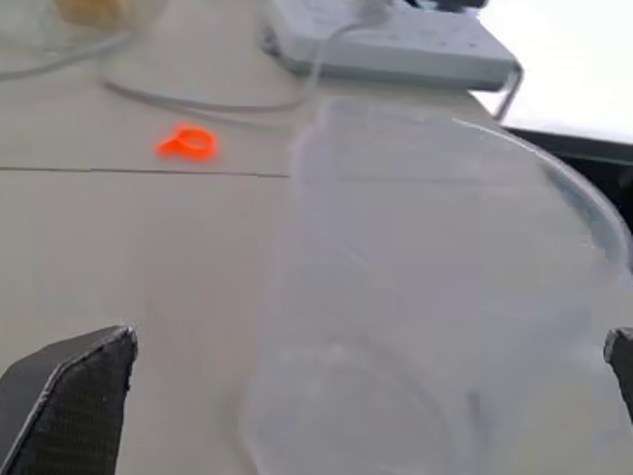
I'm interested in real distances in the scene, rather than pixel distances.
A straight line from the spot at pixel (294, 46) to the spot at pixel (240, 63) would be 1.5 inches long.
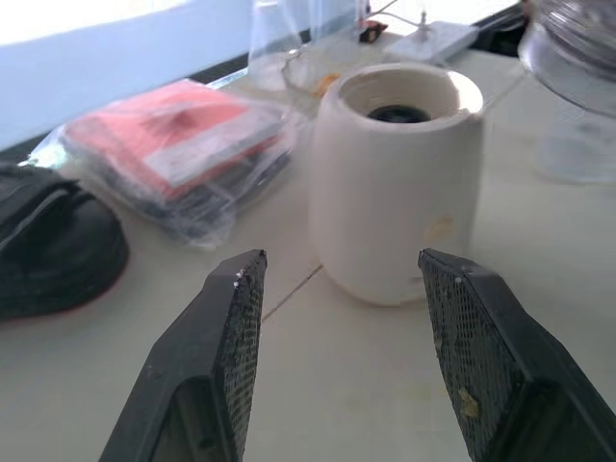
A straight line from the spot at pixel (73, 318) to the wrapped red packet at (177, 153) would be 7.3 inches long.
